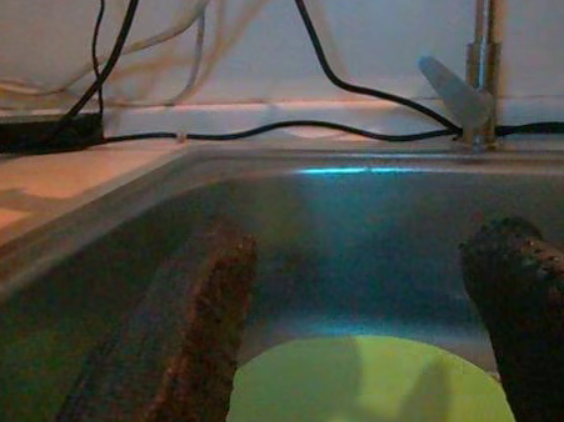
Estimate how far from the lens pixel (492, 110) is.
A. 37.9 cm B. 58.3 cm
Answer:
A.
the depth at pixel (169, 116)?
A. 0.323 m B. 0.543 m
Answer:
B.
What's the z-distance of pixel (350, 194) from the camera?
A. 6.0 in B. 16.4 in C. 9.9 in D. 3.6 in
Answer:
B.
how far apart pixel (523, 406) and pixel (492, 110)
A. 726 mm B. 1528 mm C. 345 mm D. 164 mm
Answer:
C.
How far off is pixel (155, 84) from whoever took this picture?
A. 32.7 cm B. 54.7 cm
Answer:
B.
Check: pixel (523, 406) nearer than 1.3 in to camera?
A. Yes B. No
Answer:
B.
